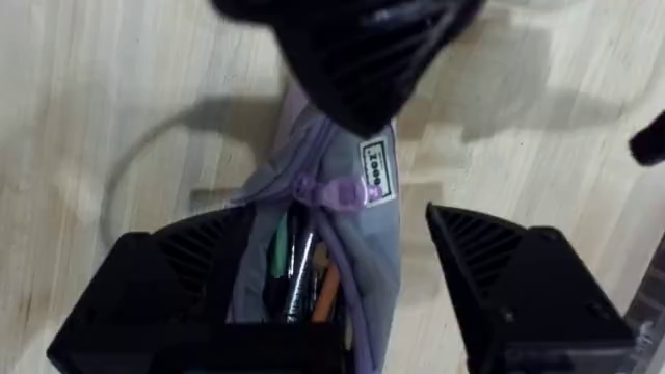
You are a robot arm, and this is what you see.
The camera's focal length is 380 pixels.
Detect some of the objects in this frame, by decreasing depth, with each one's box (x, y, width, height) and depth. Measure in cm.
1. orange pencil: [312, 263, 28, 60]; 24.5 cm
2. green pen: [271, 214, 17, 64]; 23.6 cm
3. black pen: [284, 219, 32, 104]; 23.4 cm

